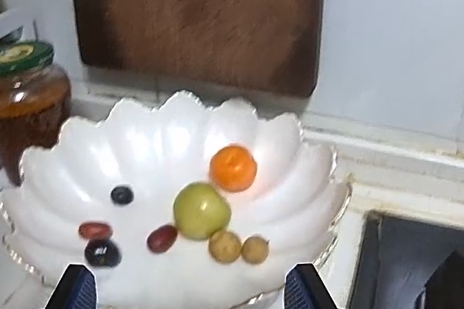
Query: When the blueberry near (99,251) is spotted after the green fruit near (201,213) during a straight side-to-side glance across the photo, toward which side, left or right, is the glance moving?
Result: left
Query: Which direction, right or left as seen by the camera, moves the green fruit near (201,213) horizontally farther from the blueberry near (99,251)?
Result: right
